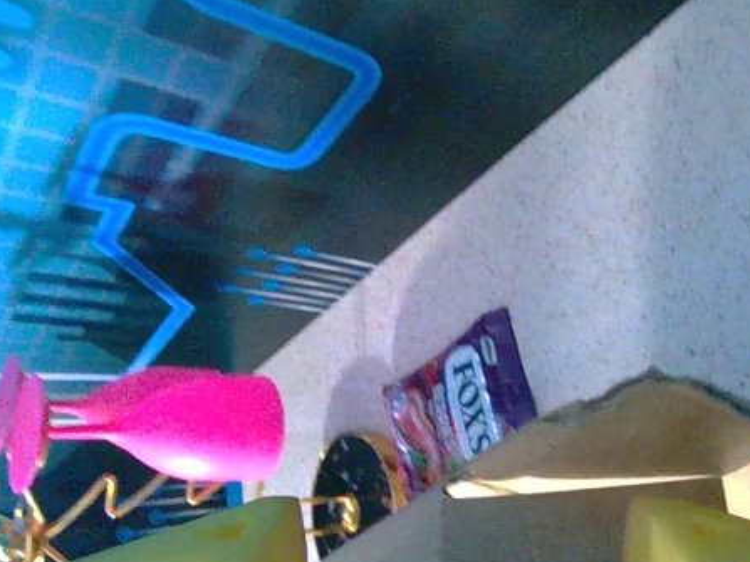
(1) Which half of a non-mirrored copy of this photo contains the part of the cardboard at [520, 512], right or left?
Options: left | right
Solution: right
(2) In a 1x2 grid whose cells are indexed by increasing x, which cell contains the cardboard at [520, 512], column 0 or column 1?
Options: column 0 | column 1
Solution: column 1
